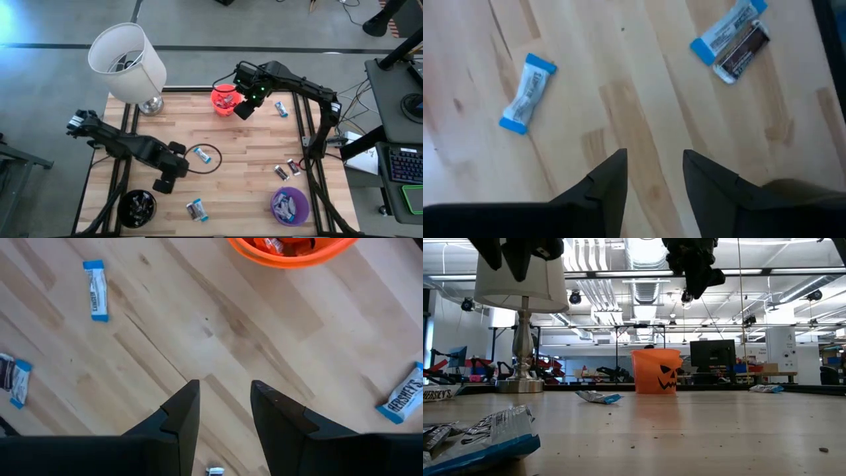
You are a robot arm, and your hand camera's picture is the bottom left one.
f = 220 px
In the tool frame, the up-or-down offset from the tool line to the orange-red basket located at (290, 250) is 8.2 centimetres up.
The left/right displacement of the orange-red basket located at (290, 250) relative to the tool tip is 7.4 centimetres right.
